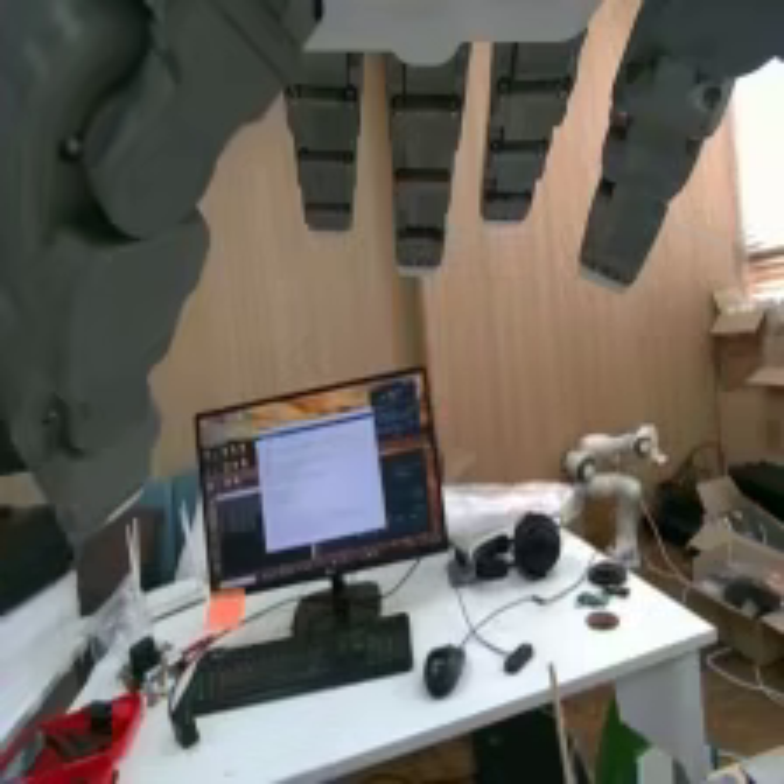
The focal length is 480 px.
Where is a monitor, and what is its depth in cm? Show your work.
Position in the image: (334, 484)
Edges: (205, 506), (440, 467)
Size in pixels = √((440 − 205)² + (506 − 467)²) = 238 px
True size ≈ 52.2 cm
Distance = focal length × true size ÷ size in pixels = 480 × 52.2 ÷ 238 = 105.3 cm
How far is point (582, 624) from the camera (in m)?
0.886
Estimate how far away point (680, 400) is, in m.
2.897
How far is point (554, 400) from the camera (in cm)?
270.3
